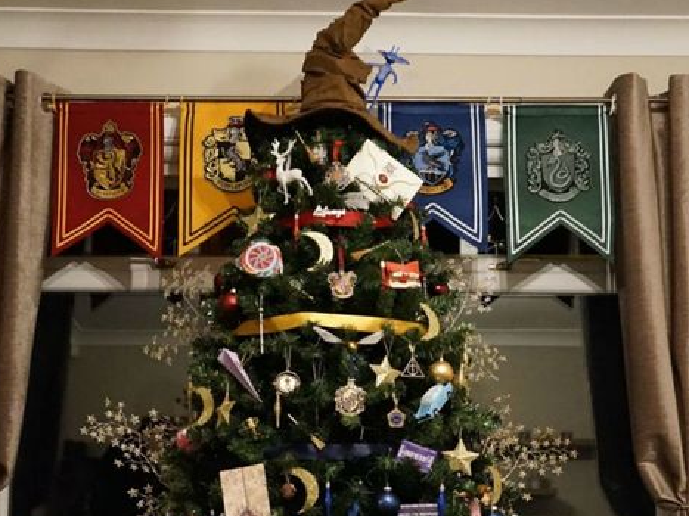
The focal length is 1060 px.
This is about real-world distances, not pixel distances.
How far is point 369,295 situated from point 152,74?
50.9 inches

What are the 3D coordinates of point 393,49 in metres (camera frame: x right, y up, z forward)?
(0.15, 0.66, 3.34)

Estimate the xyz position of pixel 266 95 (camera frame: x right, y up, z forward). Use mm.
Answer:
(-251, 524, 3403)

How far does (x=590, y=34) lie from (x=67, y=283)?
187 cm

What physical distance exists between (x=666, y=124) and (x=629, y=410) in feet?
2.90

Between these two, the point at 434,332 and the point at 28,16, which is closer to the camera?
the point at 434,332

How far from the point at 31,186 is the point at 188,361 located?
725mm

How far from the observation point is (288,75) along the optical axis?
3423 millimetres

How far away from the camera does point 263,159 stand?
284cm

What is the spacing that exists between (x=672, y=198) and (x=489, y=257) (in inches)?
22.9

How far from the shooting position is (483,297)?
3412 mm

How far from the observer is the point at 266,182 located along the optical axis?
273cm

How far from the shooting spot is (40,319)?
3385 millimetres

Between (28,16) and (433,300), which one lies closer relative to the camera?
(433,300)

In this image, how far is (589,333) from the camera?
3.43 metres

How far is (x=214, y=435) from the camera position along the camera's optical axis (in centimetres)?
253

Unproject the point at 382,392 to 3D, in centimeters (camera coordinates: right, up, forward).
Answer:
(9, -32, 248)

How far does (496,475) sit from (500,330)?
2.73ft

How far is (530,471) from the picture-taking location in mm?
3329

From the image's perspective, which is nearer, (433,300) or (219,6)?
(433,300)

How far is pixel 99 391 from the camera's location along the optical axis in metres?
3.36
